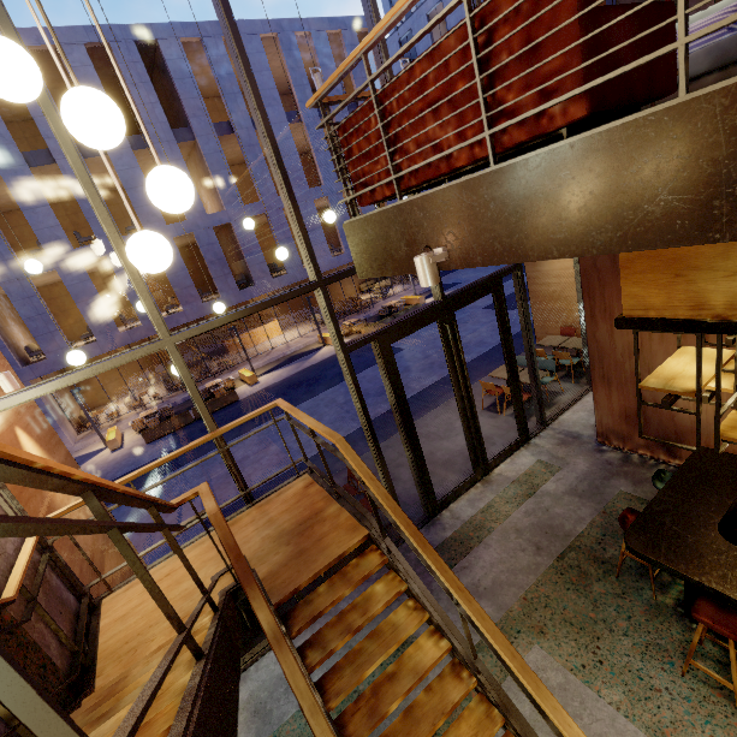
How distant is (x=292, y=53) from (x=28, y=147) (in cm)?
1508

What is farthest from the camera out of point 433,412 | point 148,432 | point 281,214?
point 281,214

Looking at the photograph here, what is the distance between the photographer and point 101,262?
19.8m

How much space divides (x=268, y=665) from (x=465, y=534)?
3503 millimetres

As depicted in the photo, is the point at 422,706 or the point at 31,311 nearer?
the point at 422,706

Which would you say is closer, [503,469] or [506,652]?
[506,652]

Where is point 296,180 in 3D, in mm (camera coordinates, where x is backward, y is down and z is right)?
(-21774, -10520, -4042)

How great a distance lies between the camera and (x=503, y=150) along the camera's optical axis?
8.22 ft

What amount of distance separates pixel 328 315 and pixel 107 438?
16.6m

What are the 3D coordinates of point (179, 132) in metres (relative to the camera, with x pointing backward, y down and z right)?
(-18.84, -11.41, -9.14)

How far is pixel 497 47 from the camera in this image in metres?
2.23

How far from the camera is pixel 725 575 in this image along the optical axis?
3.58 metres

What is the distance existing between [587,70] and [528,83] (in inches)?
12.3

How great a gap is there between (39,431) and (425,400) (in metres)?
9.30

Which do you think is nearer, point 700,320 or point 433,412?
point 700,320

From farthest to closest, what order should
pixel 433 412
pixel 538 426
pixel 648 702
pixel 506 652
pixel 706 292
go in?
pixel 433 412 → pixel 538 426 → pixel 648 702 → pixel 706 292 → pixel 506 652

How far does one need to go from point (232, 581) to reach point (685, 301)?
15.9ft

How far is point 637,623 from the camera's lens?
4491 mm

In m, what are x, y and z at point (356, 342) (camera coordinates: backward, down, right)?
(-5.60, -0.38, -0.17)

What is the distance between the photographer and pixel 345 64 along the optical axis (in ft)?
10.1

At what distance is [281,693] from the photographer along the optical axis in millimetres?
4971

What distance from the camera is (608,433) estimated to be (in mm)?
7208

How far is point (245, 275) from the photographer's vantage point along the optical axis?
22.4 metres
